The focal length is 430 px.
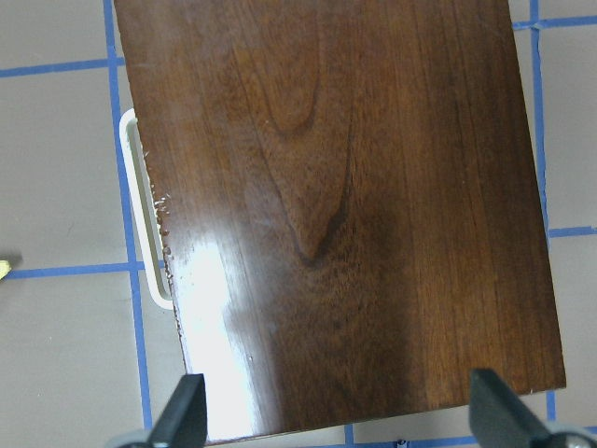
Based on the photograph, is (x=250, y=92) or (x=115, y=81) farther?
(x=115, y=81)

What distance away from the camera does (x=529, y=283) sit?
0.964 ft

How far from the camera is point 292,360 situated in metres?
0.300

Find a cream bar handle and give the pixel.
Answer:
(138, 209)

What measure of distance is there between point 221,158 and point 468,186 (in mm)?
169

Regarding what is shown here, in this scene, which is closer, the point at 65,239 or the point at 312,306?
the point at 312,306

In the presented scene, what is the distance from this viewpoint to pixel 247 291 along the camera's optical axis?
29.9 cm

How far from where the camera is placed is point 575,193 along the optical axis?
0.498 metres

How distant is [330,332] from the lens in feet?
0.979

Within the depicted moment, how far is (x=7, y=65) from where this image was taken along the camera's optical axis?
50.5 centimetres

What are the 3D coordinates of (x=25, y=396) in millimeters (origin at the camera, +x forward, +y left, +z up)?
(523, 335, -207)

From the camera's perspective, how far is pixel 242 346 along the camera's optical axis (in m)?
0.301

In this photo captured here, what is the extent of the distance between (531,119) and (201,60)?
38.7 centimetres

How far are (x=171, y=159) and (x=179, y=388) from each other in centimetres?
19.7

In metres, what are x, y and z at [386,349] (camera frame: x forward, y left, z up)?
(0.298, -0.059, -0.085)

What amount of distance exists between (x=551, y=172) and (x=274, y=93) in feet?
1.212

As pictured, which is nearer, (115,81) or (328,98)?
(328,98)

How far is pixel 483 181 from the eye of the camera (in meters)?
0.291
